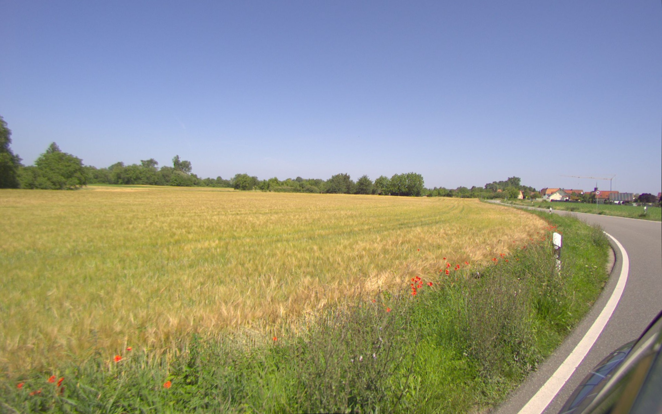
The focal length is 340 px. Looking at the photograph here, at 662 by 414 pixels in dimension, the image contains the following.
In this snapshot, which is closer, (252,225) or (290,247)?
(290,247)

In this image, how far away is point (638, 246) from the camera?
38.4 feet

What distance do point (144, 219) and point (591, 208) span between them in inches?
1951

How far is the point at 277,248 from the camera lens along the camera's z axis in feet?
32.8

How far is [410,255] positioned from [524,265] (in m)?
2.61

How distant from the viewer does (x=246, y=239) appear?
1216cm

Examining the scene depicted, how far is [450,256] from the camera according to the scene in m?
8.27

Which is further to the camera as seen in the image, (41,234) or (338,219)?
(338,219)

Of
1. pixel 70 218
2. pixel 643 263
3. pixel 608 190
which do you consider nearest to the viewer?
pixel 643 263

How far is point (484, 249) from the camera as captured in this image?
30.7 ft

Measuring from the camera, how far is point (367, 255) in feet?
30.0

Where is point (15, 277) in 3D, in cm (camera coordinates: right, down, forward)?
(-598, 138, 658)

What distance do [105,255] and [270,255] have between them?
4.29m

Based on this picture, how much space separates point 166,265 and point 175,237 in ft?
14.0

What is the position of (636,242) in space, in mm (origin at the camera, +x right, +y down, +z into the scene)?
(11583, 1415, 12779)

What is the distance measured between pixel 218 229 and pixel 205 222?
90.1 inches

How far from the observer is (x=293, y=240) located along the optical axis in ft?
42.7

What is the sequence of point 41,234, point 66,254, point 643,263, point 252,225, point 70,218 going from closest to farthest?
point 643,263 < point 66,254 < point 41,234 < point 252,225 < point 70,218

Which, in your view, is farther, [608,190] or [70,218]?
[608,190]

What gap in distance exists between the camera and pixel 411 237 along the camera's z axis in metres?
12.6

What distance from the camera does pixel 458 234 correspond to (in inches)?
561

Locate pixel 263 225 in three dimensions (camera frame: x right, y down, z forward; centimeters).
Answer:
(-297, 99, 1603)

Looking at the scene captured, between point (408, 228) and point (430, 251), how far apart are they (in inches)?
281
